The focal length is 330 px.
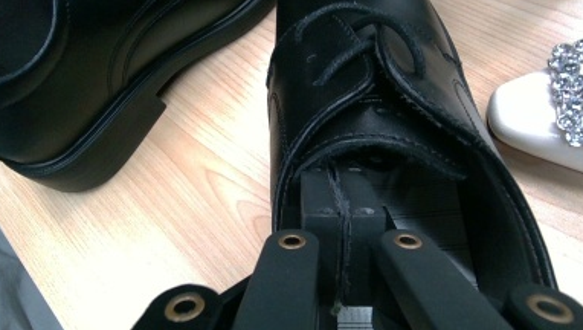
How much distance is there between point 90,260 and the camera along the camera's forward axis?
8.42 inches

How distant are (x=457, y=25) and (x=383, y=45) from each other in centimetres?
14.2

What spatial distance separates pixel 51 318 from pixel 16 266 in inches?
1.99

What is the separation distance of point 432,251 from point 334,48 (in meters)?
0.08

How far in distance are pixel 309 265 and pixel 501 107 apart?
14.4 centimetres

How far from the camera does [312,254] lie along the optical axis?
6.7cm

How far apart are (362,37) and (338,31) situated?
0.01 meters

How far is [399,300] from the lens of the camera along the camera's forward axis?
6.1 cm

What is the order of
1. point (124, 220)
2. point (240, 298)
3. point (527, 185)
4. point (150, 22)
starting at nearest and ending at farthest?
point (240, 298), point (527, 185), point (150, 22), point (124, 220)

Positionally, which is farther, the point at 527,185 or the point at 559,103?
the point at 527,185

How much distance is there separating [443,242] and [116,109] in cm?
20.4

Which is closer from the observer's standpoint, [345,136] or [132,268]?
[345,136]

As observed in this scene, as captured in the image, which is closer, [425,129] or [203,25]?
[425,129]

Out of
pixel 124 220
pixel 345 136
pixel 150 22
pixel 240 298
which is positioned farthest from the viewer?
pixel 124 220

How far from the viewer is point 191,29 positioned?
0.704 ft

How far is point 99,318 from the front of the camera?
199 mm

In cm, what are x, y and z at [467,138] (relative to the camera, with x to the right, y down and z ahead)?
(4.8, -0.7, 8.9)

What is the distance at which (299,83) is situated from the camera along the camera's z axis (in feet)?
0.39

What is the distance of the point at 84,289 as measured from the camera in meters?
0.21

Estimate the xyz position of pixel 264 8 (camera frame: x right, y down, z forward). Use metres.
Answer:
(-0.019, -0.112, 0.240)

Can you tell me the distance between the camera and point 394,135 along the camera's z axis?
91 mm

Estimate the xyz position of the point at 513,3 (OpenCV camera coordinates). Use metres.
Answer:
(0.138, -0.100, 0.202)

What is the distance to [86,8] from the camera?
0.531ft
